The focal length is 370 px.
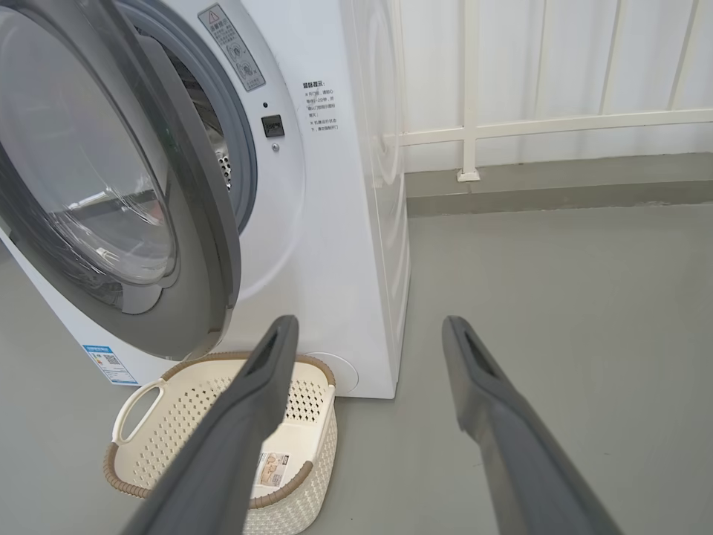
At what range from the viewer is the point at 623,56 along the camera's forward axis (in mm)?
1098

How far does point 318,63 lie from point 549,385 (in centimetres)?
61.1

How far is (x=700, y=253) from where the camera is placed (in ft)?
2.885

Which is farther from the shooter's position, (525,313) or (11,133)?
(525,313)

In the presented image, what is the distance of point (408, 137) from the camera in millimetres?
1346

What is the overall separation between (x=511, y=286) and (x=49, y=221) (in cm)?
90.2

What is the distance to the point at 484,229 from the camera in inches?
45.36

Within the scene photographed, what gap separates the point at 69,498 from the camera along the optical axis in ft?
1.888

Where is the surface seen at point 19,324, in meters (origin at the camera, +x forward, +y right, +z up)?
(1.111, -1.057, -0.177)

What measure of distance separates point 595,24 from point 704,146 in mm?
603

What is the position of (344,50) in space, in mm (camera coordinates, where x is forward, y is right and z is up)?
(360, -12, 204)

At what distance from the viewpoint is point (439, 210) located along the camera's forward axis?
1.281 m

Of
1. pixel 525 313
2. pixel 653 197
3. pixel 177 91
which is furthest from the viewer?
pixel 653 197

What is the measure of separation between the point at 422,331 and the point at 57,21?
2.347ft

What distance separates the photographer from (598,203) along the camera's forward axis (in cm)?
115.1

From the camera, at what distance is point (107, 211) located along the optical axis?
572 mm

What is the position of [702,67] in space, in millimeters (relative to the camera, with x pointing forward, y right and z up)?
(1077, 1025, 596)

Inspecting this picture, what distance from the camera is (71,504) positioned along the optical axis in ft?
1.855

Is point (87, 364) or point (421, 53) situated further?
point (421, 53)

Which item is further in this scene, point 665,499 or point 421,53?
point 421,53

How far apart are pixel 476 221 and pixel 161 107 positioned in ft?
3.572

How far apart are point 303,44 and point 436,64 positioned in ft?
3.402

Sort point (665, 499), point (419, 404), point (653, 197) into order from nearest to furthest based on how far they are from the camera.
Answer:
point (665, 499) < point (419, 404) < point (653, 197)
